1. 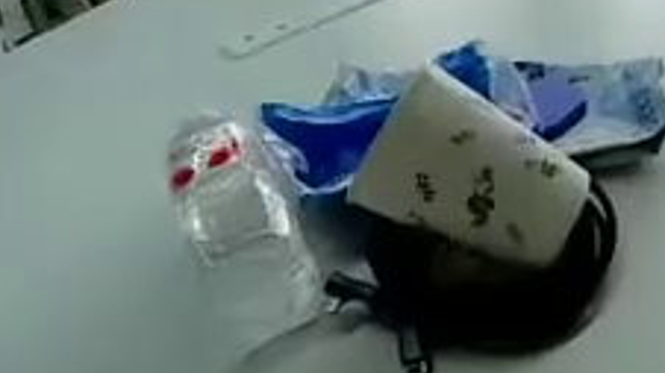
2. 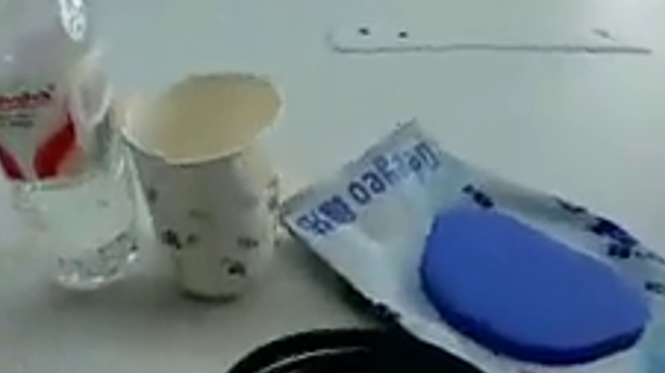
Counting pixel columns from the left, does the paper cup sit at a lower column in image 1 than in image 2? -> No
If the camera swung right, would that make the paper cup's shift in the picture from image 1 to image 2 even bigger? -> Yes
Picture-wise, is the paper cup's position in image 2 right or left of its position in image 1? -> Left
